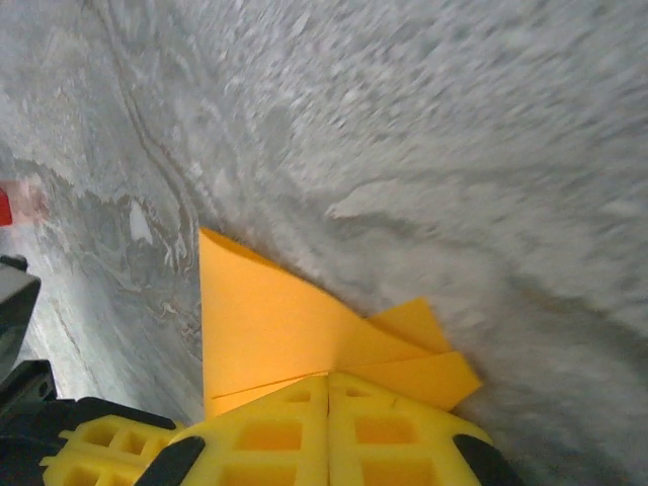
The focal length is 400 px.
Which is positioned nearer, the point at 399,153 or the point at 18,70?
the point at 399,153

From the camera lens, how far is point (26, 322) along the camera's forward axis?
13.2 cm

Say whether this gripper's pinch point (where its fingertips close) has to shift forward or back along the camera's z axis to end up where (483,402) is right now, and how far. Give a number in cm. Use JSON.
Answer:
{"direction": "back", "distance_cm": 2.4}

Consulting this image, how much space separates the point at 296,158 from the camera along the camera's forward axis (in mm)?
90

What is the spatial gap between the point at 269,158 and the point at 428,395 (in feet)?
0.21

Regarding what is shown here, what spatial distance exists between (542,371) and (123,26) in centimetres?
16.4

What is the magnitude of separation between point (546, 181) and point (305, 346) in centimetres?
6.4

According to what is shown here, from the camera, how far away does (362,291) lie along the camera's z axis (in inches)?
3.31

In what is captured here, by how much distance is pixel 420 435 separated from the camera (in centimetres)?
6.5

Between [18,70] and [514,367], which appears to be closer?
[514,367]

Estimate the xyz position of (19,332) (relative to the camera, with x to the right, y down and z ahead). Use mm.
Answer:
(-103, 30, 132)

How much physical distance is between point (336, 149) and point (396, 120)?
0.01 meters

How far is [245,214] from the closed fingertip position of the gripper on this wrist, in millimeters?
52

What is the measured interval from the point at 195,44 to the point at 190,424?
0.14m

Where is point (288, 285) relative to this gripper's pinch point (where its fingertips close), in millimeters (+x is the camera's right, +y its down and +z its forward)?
(-10, -25, 4)

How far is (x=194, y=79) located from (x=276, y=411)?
0.305 ft

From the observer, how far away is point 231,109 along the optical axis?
0.342ft

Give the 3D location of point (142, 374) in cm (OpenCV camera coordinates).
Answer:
(-9.3, 6.6, 19.8)

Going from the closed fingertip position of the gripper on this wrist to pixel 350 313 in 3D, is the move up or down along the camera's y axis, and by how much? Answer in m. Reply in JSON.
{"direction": "up", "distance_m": 0.020}

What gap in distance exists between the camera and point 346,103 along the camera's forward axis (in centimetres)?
7.8

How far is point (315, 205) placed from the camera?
8.9cm

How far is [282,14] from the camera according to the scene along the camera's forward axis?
8.5 cm

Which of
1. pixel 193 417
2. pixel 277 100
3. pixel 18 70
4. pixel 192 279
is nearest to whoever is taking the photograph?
pixel 277 100

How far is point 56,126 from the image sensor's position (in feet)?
0.72

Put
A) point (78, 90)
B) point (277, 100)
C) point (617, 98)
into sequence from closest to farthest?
1. point (617, 98)
2. point (277, 100)
3. point (78, 90)

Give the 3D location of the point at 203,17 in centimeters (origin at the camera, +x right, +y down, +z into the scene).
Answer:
(-3.3, -6.1, 10.5)

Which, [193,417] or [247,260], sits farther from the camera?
[193,417]
